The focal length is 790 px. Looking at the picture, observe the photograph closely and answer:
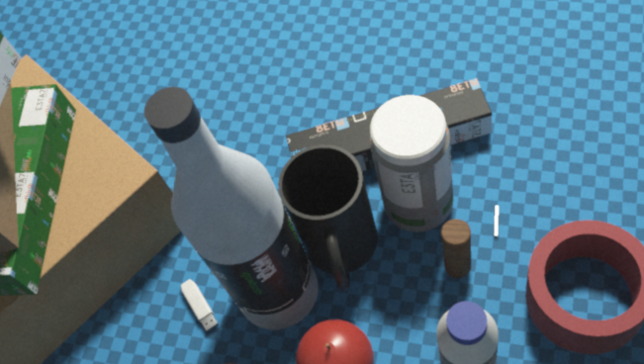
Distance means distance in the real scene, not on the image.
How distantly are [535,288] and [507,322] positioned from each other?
5.4 cm

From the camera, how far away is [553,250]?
0.664m

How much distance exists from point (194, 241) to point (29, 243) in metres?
0.174

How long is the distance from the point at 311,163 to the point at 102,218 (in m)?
0.186

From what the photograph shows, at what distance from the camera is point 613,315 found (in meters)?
0.672

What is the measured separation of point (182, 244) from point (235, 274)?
18.6 cm

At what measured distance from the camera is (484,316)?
0.586m

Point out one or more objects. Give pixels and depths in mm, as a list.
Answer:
- cylinder (456,247): 654 mm
- bottle (467,344): 590 mm
- mug (324,193): 736 mm

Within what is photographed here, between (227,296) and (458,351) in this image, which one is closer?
(458,351)

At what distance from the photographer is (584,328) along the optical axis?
2.044 feet

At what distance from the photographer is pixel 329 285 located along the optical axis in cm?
73.0

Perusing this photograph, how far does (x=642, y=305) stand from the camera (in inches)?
24.57

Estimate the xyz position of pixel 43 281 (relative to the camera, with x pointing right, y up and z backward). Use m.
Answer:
(-0.236, -0.084, -0.677)

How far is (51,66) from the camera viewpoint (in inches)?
36.27

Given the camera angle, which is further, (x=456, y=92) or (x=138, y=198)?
(x=456, y=92)

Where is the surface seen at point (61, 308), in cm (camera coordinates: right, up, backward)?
(-23.3, -11.3, -71.6)

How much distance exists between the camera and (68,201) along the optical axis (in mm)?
704
